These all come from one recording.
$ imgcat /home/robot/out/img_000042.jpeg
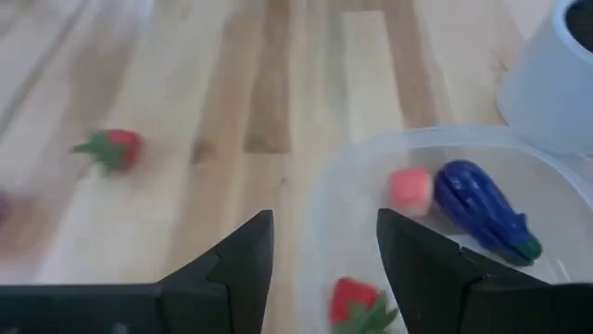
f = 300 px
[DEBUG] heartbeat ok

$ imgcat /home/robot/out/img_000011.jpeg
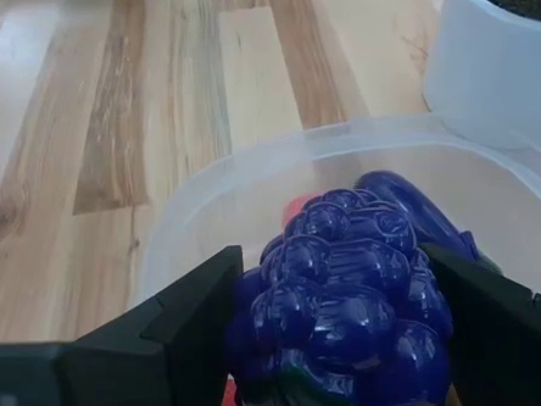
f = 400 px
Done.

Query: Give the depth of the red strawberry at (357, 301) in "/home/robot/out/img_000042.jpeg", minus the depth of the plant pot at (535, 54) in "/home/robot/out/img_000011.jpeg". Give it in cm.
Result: -2.8cm
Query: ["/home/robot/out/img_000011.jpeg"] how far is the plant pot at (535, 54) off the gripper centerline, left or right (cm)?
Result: right by 10.1cm
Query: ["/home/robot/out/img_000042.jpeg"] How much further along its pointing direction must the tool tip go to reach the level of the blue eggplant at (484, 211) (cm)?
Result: 5.8cm
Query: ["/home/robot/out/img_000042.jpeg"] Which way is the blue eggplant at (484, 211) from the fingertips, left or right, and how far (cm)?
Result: right by 9.7cm
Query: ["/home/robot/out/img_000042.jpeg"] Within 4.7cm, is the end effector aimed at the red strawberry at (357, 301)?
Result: no
